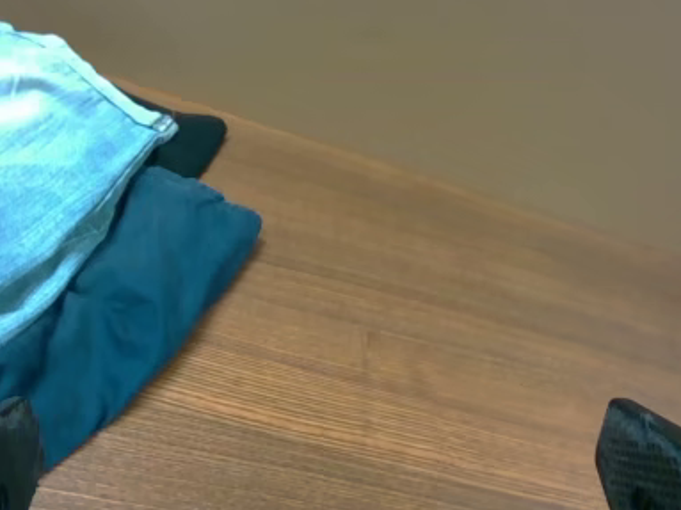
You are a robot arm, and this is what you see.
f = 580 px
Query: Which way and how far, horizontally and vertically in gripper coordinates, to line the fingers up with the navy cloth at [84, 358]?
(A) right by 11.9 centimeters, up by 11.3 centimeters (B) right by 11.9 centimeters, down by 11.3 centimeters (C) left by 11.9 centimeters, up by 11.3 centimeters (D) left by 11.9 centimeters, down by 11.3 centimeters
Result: (D)
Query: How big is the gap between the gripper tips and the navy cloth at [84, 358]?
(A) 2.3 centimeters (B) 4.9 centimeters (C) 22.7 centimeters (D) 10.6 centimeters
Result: (C)
